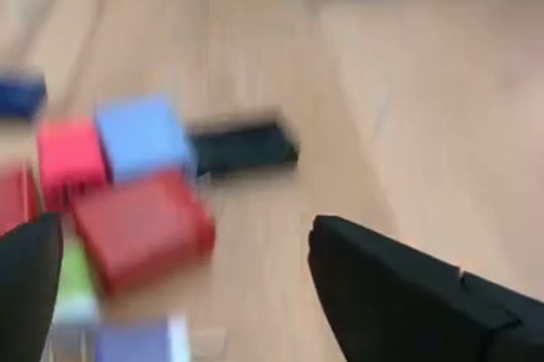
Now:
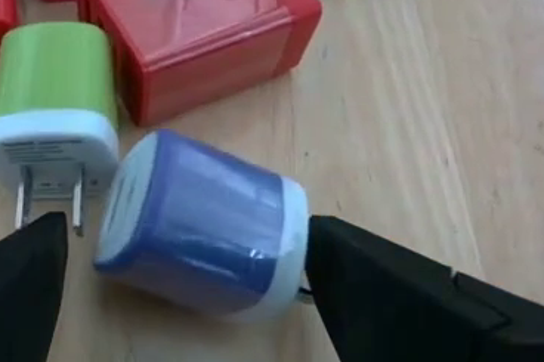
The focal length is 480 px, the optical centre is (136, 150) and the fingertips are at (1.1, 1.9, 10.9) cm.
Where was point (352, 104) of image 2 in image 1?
[249, 277]
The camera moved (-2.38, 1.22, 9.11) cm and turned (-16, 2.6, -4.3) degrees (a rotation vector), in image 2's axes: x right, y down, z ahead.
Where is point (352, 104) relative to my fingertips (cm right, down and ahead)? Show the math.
Match in image 1: (249, 277)
Lens distortion: small
With the camera's turn undone = (249, 277) rotated by (16, -2.6, 4.3) degrees = (218, 147)
Parallax in x = 218 - 352 = -134 px
Pixels from centre = 218 - 136 = 82 px
Depth = (focal length * move right - pixels from centre * move ahead) / parallax = (480 * (-2.38) - 82 * 9.11) / (-134) = (-1142.4 - 747.02) / (-134) = -1889.42 / (-134) = 14.1 cm
Right of the camera = (x - centre x) * depth / focal length = (352 - 136) * 14.1 / 480 = 6.3 cm
Down from the camera = (y - centre y) * depth / focal length = (104 - 150) * 14.1 / 480 = -1.4 cm
Offset = (right, down, depth) - fingertips = (6.3, -1.4, 14.1) - (1.1, 1.9, 10.9) = (5.2, -3.3, 3.2) cm
If I closed now, would that point be between the fingertips? no
